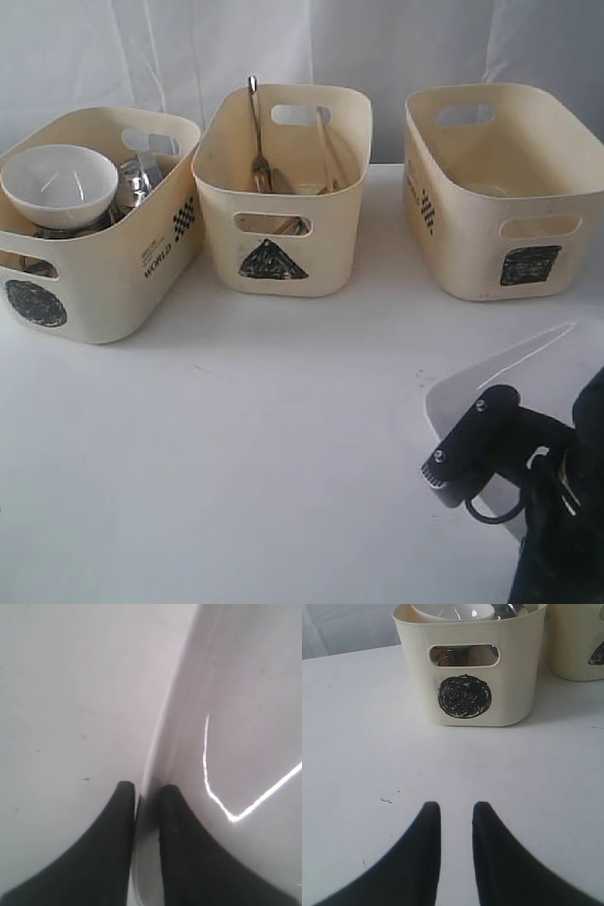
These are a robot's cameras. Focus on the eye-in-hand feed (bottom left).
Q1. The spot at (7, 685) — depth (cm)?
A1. 12.4

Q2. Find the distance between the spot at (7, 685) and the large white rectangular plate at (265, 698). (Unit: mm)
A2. 105

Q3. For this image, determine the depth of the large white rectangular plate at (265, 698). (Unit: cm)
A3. 12.9

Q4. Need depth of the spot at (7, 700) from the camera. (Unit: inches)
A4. 5.0

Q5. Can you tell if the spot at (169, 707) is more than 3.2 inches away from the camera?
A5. yes

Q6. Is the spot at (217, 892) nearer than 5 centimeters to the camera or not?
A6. no

